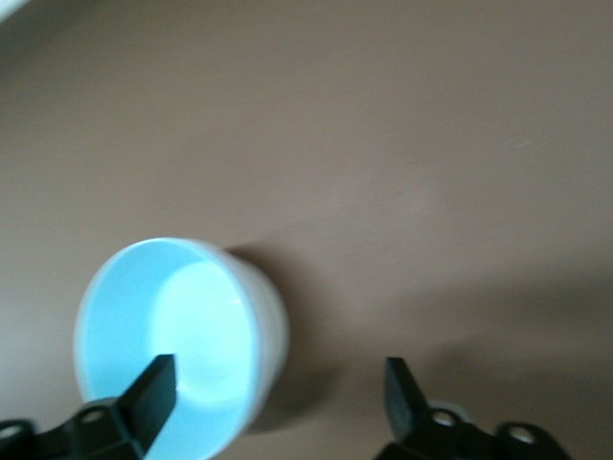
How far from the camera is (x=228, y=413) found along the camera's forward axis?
22.2 cm

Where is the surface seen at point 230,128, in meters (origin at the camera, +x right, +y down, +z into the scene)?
(-0.056, -0.074, 0.265)

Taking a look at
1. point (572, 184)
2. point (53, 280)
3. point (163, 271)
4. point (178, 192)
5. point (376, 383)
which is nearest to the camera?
point (572, 184)

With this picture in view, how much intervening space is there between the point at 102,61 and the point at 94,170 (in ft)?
0.31

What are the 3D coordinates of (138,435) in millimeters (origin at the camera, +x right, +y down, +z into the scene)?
(-54, 65, 117)

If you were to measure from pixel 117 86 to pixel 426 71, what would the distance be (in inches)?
9.91

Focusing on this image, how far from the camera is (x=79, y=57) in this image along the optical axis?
0.33 m

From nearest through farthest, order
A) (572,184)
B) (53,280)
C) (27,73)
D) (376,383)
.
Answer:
(572,184)
(376,383)
(53,280)
(27,73)

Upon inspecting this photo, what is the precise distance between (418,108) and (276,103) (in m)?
0.10

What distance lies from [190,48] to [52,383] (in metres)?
0.30

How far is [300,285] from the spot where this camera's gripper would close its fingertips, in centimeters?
7.8

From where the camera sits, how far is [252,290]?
8.21 inches

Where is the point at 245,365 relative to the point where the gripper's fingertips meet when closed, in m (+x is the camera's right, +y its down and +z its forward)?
(-0.029, 0.024, 0.068)

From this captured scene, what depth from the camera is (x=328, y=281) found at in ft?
0.76

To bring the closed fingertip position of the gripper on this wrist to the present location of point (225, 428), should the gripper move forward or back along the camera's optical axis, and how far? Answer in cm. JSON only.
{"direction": "forward", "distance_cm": 4.3}

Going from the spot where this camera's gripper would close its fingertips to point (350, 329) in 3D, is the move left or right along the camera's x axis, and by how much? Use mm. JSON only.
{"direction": "right", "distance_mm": 36}

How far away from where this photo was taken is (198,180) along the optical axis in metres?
0.27

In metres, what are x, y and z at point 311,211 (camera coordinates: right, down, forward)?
(0.002, -0.013, 0.238)

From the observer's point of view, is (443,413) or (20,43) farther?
(20,43)

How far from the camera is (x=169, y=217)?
0.28 m

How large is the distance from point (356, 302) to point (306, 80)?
0.15m

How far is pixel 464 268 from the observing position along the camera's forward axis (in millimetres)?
202

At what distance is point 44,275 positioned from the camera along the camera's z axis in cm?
32.9

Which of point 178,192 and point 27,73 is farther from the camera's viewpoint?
point 27,73

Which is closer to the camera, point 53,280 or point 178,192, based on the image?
point 178,192

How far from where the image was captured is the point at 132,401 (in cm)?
11.6

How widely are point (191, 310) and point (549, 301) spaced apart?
0.21 meters
